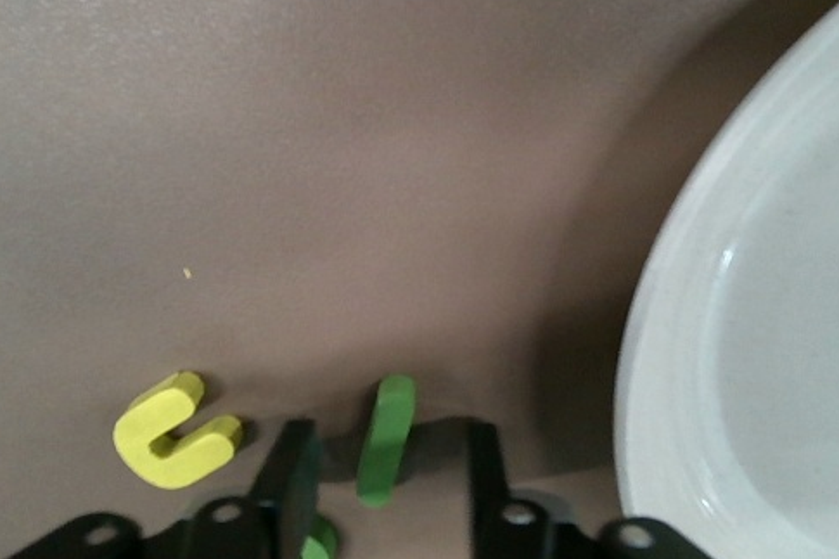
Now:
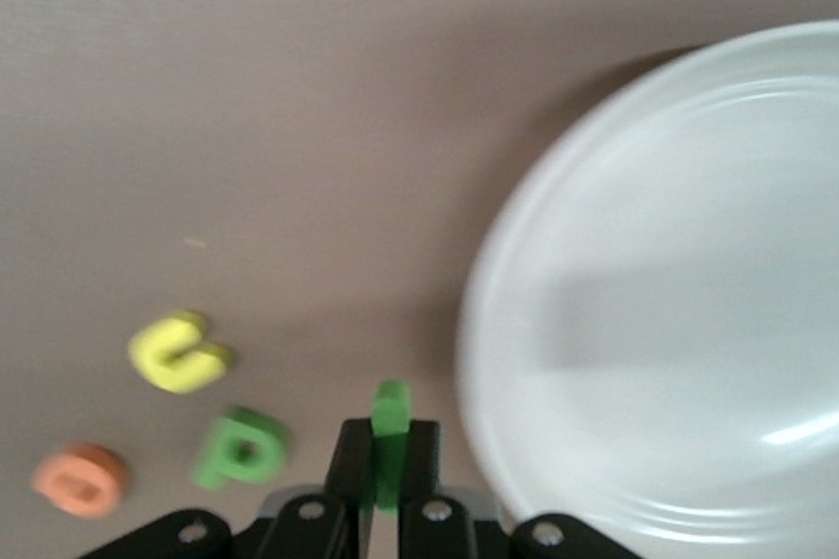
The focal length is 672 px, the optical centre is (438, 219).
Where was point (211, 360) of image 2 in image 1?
[218, 440]
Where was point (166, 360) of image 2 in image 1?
[158, 445]
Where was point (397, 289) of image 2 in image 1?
[488, 322]
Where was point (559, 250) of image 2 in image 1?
[738, 248]
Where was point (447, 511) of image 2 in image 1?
on the gripper
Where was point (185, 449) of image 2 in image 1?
out of view
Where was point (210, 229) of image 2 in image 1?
[207, 250]
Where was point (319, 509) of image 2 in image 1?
on the gripper
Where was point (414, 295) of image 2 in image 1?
[514, 328]
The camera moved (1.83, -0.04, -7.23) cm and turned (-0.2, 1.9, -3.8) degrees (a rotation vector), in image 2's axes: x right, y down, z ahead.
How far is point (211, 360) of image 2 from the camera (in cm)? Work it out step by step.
Same point in image 1: (218, 440)
Lens distortion: small
With the camera's turn undone = (218, 440) rotated by (0.2, -1.9, 3.8) degrees = (179, 424)
Shift in y = 424 − 360 = 64 px
Pixels from centre = 424 − 219 = 205 px
Depth = (focal length × move down − pixels from centre × move ahead) ÷ shift = (672 × (-0.04) − 205 × (-7.23)) ÷ 64 = (-26.88 − (-1482.15)) ÷ 64 = 1455.27 ÷ 64 = 22.7 cm
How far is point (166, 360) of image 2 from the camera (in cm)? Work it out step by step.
Same point in image 1: (158, 445)
Lens distortion: small
With the camera's turn undone = (158, 445) rotated by (0.2, -1.9, 3.8) degrees = (117, 426)
Shift in y = 426 − 360 = 66 px
Pixels from centre = 426 − 219 = 207 px
Depth = (focal length × move down − pixels from centre × move ahead) ÷ shift = (672 × (-0.04) − 207 × (-7.23)) ÷ 66 = (-26.88 − (-1496.61)) ÷ 66 = 1469.73 ÷ 66 = 22.3 cm
